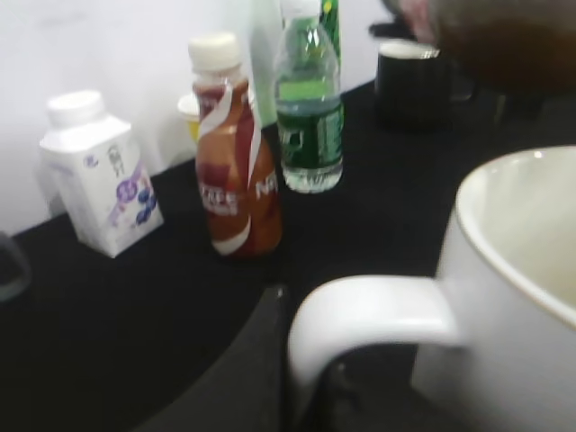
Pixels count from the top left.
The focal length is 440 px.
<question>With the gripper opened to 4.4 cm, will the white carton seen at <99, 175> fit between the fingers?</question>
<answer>No</answer>
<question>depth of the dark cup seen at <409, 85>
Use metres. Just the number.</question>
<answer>0.496</answer>
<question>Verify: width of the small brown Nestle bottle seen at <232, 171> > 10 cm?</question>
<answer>No</answer>
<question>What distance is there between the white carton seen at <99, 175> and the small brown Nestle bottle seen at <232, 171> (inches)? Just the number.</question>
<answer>4.2</answer>
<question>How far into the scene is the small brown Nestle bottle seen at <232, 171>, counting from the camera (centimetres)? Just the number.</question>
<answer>29.4</answer>
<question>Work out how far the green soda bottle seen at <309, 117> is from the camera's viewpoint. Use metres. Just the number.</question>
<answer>0.375</answer>
